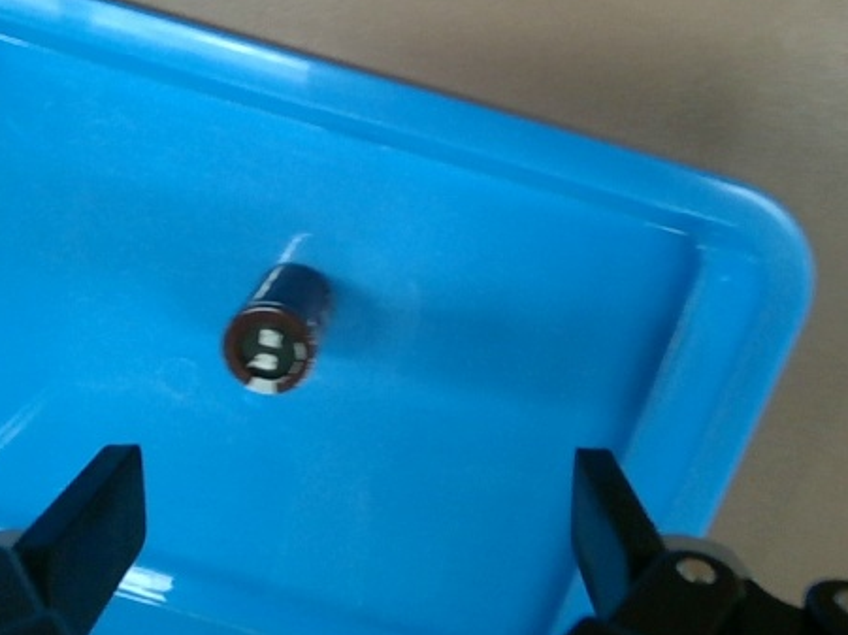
Moving the black capacitor the least distance sideways to touch a side border, which border, left or right, would it touch? left
If the camera rolled a half turn around its lens axis, which side of the image would the black capacitor be on, left or right? right
